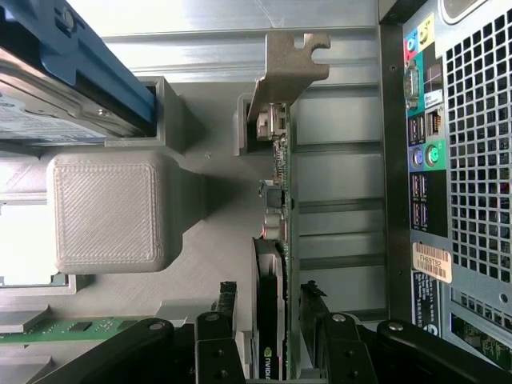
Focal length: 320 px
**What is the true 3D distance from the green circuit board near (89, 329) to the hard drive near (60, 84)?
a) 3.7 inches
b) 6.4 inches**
b

